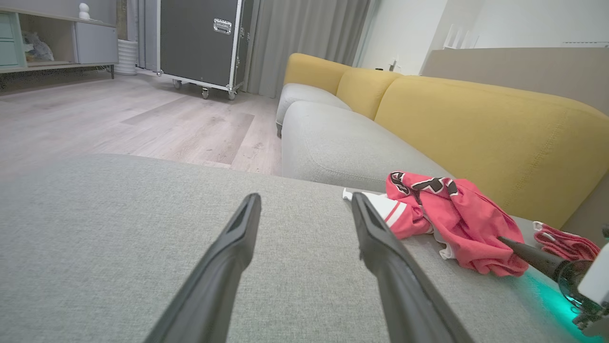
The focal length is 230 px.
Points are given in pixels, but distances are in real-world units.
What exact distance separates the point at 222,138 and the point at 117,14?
86.37 inches

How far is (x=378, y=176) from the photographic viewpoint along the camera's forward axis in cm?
63.2

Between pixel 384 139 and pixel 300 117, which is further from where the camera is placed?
pixel 300 117

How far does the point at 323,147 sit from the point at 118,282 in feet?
1.979

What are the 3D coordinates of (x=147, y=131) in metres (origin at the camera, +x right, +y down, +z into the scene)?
(-0.914, -0.294, 1.346)

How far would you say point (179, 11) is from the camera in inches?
79.02

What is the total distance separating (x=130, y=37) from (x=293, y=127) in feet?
9.518

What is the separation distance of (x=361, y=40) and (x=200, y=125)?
2.664 m

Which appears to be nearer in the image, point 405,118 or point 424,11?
point 405,118

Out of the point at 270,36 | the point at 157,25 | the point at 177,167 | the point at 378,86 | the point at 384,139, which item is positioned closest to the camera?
the point at 177,167

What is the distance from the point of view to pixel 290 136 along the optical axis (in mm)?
1022

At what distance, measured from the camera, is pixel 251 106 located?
8.446 ft

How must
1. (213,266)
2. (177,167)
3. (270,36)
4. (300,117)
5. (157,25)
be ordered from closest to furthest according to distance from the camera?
1. (213,266)
2. (177,167)
3. (300,117)
4. (157,25)
5. (270,36)

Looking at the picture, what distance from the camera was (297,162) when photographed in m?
0.714

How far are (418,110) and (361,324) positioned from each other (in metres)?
1.199

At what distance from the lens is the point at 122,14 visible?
2.326 metres

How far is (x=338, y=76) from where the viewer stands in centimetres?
260.2

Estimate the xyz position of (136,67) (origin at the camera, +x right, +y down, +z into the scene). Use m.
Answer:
(-1.989, -1.354, 2.694)

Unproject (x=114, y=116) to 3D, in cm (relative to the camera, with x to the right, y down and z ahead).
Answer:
(-117.7, -40.0, 141.1)

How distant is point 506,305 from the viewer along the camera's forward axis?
0.239 m

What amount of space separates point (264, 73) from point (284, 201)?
3410 mm

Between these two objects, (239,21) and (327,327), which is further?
(239,21)

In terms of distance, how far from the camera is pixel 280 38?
3.136 meters
